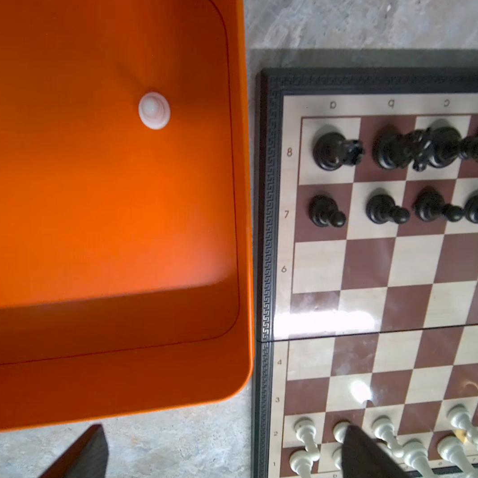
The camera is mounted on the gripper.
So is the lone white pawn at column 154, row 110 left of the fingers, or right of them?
left

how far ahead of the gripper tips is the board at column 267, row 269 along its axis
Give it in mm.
98 millimetres

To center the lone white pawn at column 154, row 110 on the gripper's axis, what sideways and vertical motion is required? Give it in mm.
32 millimetres left, then 85 millimetres up

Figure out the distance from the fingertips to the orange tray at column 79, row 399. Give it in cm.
10.3 centimetres

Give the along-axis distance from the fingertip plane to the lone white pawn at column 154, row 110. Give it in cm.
10.4 centimetres

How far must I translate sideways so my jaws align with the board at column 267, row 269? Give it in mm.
28 millimetres right

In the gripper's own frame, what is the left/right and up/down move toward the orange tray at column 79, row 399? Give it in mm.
76 millimetres left, then 44 millimetres down

